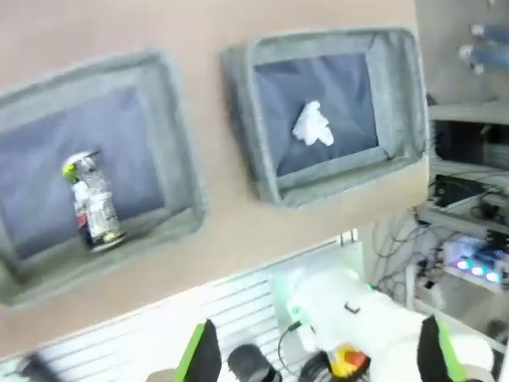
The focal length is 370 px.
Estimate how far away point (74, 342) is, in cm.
56.3
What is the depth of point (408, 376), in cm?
47.8
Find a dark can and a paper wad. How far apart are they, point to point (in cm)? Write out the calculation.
Dark can: pixel (88, 198), depth ≈ 35.9 cm
Paper wad: pixel (313, 123), depth ≈ 50.3 cm
Offset in the image plane ≈ 28.1 cm
Depth offset = 50.3 - 35.9 = 14.4 cm
Distance = √(offset in the image plane² + depth offset²) = √(28.1² + 14.4²) = 31.6 cm
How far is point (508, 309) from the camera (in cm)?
318.4
